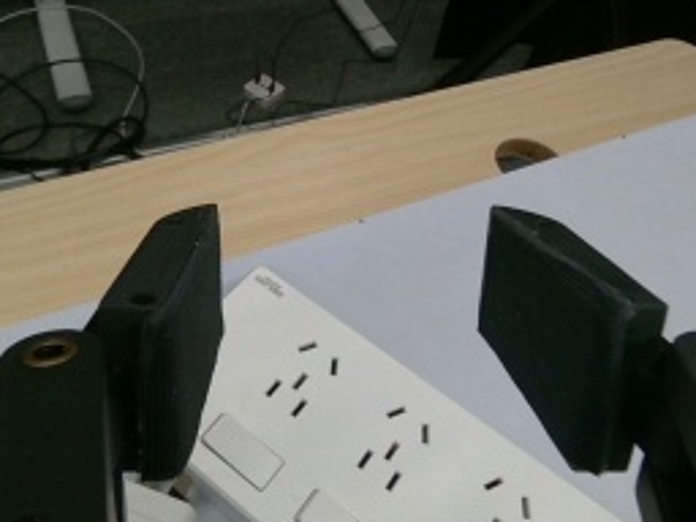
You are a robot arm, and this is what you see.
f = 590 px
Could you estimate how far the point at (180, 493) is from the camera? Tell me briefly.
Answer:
I'd estimate 21.2 cm.
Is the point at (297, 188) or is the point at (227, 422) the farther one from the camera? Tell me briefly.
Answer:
My answer is the point at (297, 188).
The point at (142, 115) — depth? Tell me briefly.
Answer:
Roughly 120.5 cm from the viewpoint.
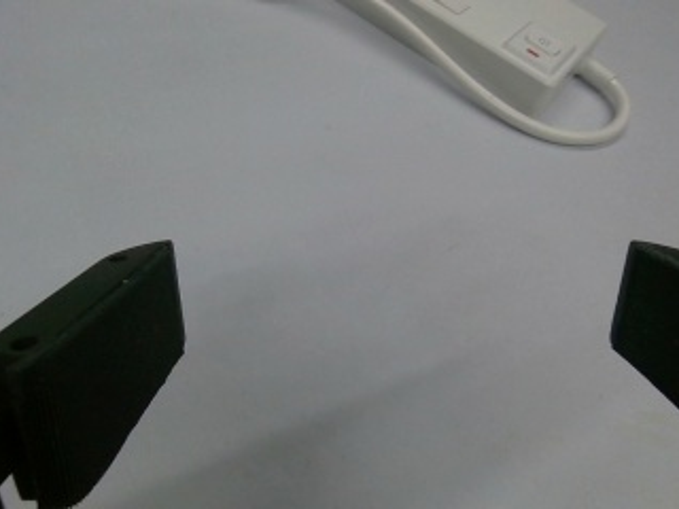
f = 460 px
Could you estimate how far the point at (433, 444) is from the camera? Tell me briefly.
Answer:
I'd estimate 14.5 cm.
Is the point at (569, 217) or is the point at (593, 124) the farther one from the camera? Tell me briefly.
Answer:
My answer is the point at (593, 124).
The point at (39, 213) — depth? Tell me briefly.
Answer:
Roughly 16.8 cm from the viewpoint.
